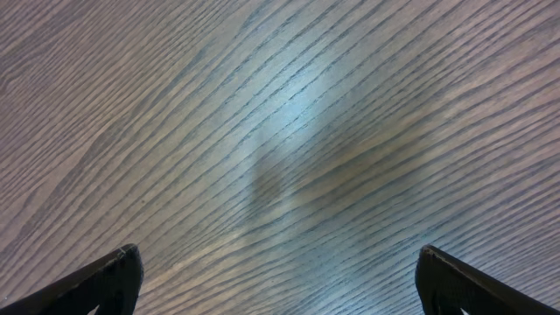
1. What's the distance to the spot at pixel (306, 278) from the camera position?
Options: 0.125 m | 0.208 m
0.208 m
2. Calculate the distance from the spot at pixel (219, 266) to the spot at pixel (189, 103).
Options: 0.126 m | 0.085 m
0.126 m
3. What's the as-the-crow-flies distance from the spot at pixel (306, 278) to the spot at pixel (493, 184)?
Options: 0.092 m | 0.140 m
0.140 m
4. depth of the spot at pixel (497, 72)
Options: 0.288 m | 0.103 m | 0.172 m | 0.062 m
0.172 m
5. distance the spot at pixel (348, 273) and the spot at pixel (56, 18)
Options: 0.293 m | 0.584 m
0.293 m
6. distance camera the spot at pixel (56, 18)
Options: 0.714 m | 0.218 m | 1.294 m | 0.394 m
0.218 m
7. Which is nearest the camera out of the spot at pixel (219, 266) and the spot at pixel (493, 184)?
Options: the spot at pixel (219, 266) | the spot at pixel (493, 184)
the spot at pixel (493, 184)
